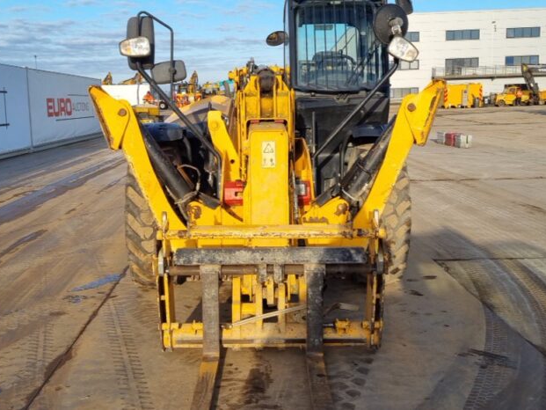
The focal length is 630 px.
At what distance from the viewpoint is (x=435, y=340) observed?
4744 millimetres

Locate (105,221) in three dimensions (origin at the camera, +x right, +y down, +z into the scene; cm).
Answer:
(-253, 25, 939)

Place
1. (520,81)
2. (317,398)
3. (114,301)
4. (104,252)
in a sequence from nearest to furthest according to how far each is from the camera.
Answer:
(317,398), (114,301), (104,252), (520,81)

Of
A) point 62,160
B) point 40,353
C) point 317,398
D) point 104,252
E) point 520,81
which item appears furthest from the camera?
point 520,81

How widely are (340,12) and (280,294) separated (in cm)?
298

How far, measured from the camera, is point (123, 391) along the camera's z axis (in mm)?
3945

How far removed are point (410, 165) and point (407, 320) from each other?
12.0 metres

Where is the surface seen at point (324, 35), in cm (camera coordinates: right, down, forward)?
(49, -159, 592)

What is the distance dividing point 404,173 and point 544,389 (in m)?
2.75

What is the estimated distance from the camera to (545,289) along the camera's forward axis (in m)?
5.91

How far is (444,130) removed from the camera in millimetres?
29927

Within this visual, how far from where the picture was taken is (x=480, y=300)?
5.62 meters

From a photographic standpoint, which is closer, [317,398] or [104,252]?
[317,398]

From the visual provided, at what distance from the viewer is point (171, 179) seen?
4806 millimetres

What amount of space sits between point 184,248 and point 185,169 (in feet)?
6.61

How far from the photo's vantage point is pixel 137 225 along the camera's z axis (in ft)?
18.8

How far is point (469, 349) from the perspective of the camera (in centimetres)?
457

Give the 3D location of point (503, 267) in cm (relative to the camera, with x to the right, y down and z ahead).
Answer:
(242, 65, 668)

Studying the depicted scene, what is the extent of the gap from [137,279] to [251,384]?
2149 mm

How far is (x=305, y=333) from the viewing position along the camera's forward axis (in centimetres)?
428

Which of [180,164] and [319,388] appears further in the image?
[180,164]

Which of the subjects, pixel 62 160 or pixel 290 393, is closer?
pixel 290 393

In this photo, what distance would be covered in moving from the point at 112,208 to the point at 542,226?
21.7 ft
